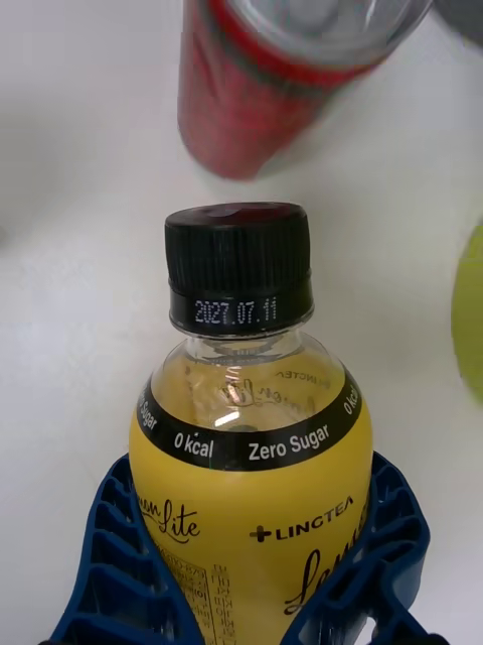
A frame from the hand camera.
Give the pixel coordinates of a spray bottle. Spray bottle not found.
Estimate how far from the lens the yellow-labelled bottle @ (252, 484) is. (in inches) 3.4
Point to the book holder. Book holder not found.
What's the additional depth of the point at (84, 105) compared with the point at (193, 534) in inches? 2.5
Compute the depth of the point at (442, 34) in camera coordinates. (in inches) 7.1
